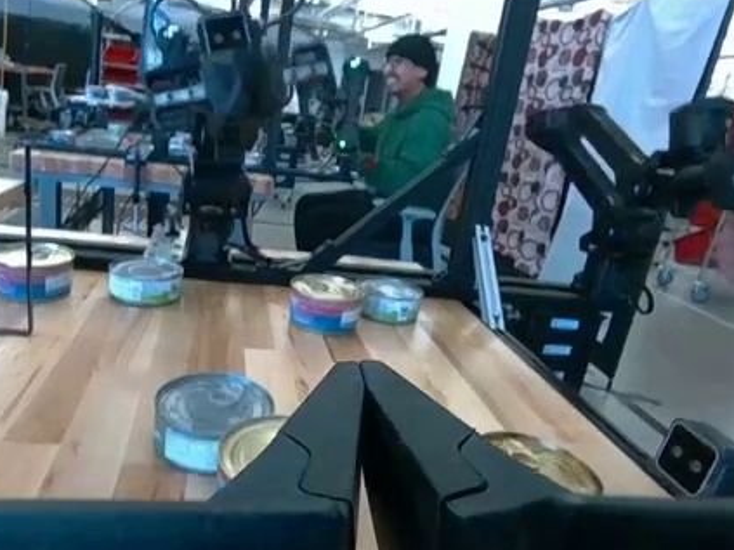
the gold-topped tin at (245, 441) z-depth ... 351 millimeters
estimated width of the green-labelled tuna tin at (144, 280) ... 81 millimeters
